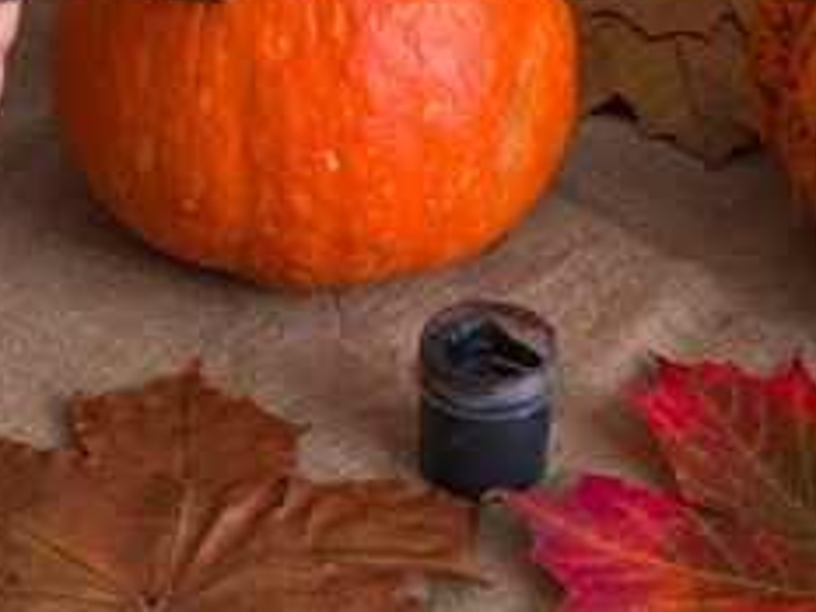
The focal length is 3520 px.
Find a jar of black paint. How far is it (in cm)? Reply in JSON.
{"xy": [485, 396], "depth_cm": 86.2}
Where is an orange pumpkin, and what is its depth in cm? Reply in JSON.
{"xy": [320, 47], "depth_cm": 90.9}
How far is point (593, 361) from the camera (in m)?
0.93
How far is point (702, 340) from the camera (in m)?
0.94
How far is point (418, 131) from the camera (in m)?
0.92
